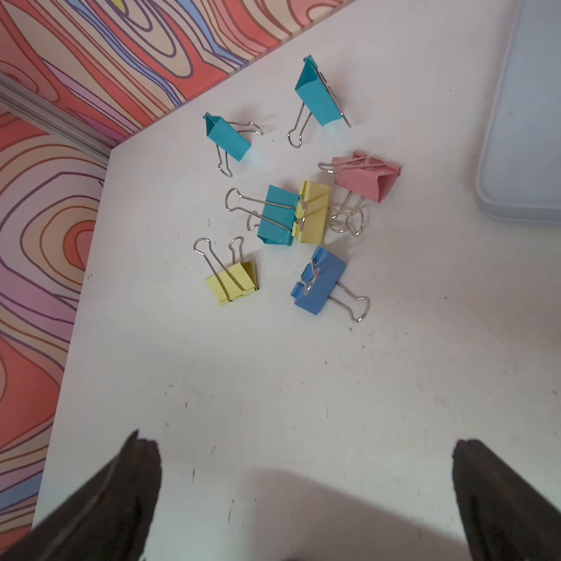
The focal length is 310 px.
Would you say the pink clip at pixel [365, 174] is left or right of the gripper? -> Looks like right.
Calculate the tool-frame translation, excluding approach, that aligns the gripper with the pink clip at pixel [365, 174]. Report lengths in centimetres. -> Move 4.3cm right and 4.4cm up.
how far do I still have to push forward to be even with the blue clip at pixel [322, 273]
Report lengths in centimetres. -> Around 18.4cm forward.
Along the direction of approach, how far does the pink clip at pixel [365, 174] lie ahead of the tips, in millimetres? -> Approx. 212mm.
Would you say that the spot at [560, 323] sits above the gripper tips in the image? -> Yes.
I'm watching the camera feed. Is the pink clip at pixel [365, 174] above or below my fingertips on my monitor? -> The pink clip at pixel [365, 174] appears above the fingertips in the photo.
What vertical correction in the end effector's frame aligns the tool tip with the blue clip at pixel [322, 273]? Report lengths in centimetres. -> Shift 2.9cm down.
